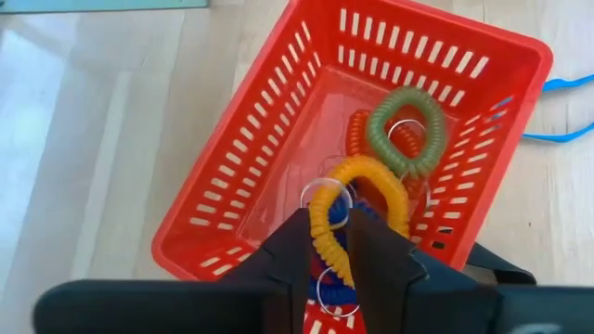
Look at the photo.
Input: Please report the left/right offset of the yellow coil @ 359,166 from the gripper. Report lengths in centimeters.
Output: Best guess: 1.7 cm right.
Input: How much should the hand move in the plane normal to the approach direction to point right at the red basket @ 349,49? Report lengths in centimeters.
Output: The gripper should go 1.8 cm right and 6.2 cm up.
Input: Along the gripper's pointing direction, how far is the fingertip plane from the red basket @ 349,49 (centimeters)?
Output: About 8.8 cm.
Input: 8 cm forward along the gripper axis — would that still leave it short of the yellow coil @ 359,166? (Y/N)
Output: N.
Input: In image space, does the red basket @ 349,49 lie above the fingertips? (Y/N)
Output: Y.
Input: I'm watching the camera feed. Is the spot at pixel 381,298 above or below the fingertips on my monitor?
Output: The spot at pixel 381,298 appears below the fingertips in the shot.
